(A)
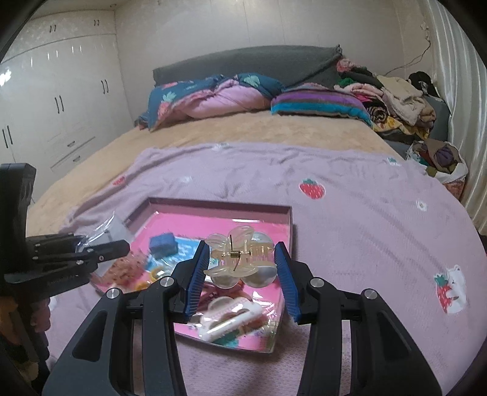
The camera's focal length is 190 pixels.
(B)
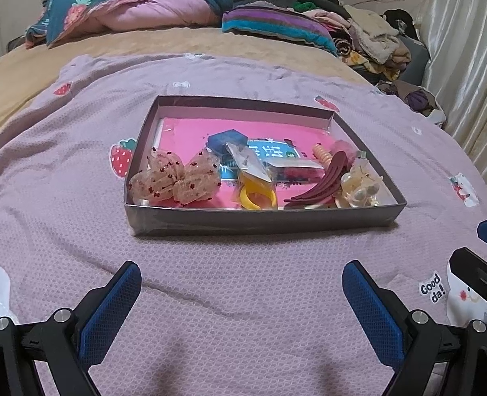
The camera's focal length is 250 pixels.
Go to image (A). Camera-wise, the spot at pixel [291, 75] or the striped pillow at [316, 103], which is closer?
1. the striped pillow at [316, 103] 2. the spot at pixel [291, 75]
1. the striped pillow at [316, 103]
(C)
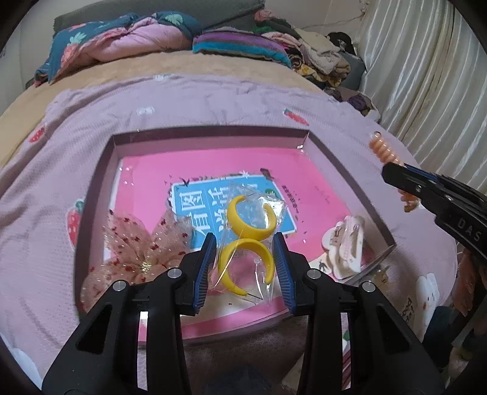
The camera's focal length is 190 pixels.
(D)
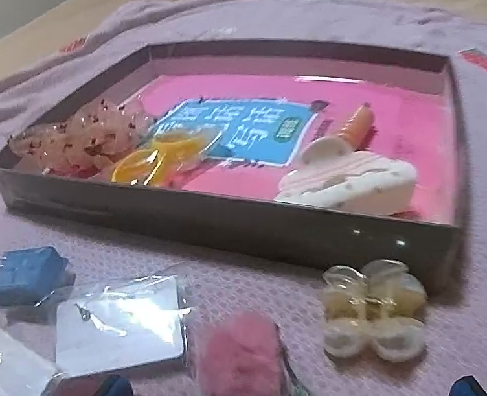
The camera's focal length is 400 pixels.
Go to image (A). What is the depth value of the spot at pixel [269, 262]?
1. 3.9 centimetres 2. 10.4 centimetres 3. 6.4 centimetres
2. 10.4 centimetres
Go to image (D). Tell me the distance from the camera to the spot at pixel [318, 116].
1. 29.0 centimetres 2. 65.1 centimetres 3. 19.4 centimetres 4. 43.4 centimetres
1. 29.0 centimetres
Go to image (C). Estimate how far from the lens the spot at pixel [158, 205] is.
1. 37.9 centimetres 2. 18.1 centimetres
2. 18.1 centimetres
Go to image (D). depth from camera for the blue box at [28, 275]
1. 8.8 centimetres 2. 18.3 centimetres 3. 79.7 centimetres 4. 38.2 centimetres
2. 18.3 centimetres
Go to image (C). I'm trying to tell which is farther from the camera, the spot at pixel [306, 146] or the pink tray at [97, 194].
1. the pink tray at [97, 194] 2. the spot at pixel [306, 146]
2. the spot at pixel [306, 146]
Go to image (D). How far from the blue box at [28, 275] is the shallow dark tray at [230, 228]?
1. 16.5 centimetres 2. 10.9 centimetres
2. 10.9 centimetres
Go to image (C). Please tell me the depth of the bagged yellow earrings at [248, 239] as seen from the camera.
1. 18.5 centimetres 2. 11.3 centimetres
2. 11.3 centimetres
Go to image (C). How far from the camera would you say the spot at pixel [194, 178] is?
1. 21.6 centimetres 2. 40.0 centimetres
1. 21.6 centimetres
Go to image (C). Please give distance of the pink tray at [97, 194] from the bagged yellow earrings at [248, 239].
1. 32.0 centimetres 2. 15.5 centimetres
2. 15.5 centimetres
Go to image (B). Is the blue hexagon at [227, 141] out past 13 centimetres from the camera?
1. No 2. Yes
2. Yes
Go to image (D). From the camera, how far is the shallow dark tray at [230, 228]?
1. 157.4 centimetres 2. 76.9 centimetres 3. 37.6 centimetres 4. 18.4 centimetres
4. 18.4 centimetres
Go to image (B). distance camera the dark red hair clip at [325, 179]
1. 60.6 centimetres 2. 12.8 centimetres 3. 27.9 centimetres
3. 27.9 centimetres
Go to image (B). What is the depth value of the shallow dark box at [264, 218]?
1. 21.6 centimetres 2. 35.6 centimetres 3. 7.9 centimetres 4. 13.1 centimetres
1. 21.6 centimetres
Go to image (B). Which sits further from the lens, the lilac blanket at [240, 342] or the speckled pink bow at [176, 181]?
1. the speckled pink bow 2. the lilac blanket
1. the speckled pink bow
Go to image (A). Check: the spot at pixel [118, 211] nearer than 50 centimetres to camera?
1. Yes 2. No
1. Yes
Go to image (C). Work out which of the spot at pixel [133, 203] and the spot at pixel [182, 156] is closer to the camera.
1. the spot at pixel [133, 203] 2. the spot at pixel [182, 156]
1. the spot at pixel [133, 203]
